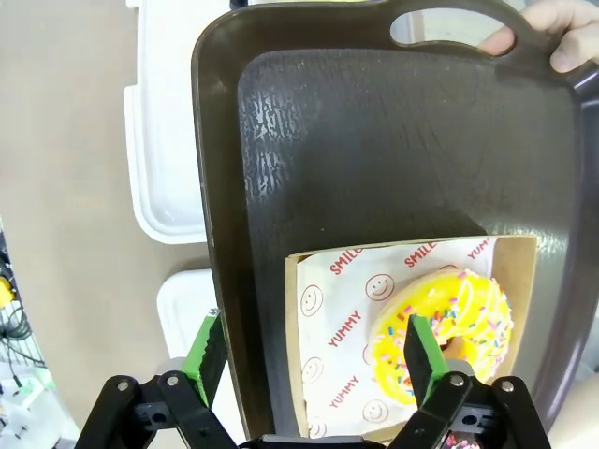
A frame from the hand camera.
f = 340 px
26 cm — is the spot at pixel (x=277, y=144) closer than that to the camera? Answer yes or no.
Yes.

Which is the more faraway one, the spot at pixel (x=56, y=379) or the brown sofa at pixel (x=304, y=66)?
No brown sofa in view, so I can't say.

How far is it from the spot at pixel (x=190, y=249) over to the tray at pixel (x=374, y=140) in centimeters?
28.1 cm.

